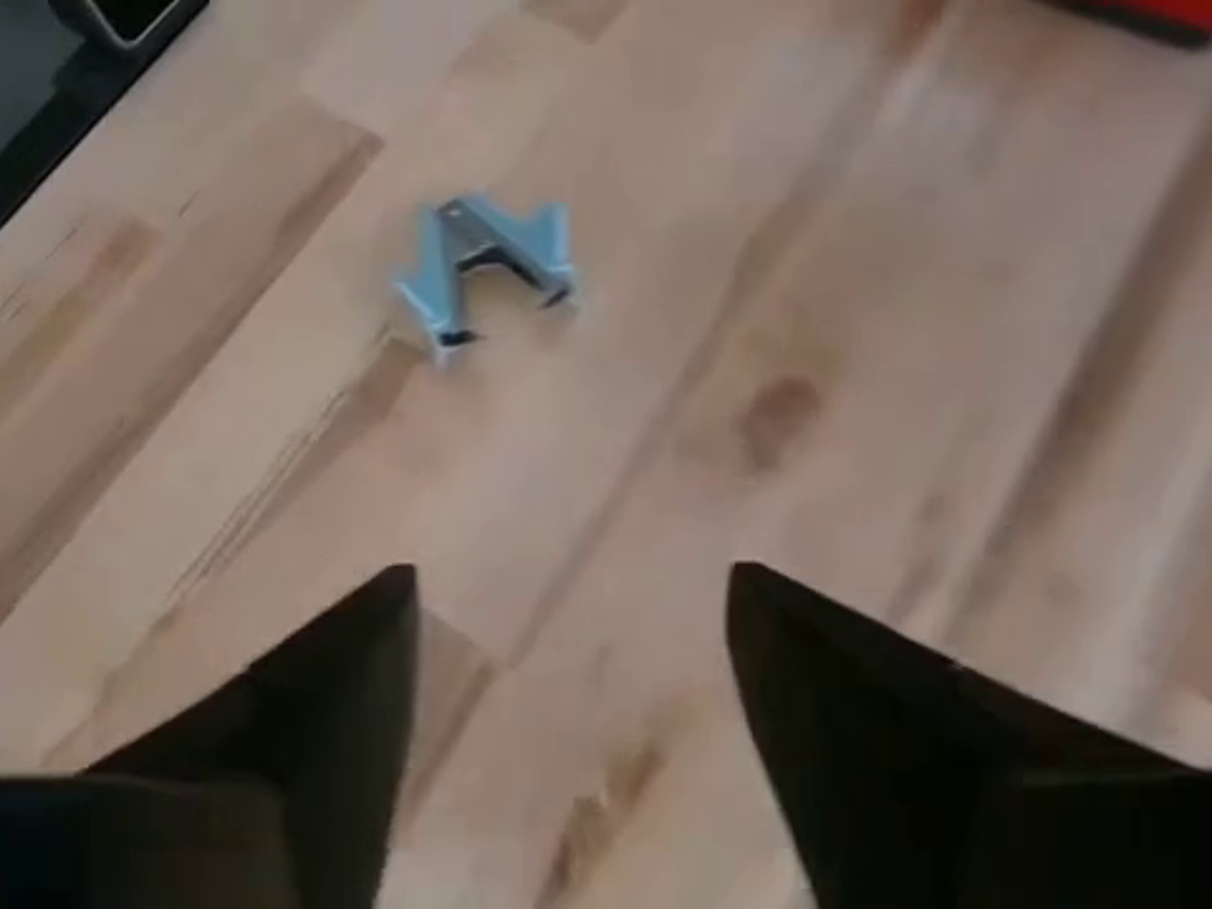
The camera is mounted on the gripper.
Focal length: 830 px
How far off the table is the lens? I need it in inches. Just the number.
9.1
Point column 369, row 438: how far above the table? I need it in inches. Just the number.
0.0
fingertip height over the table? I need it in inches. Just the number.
4.8
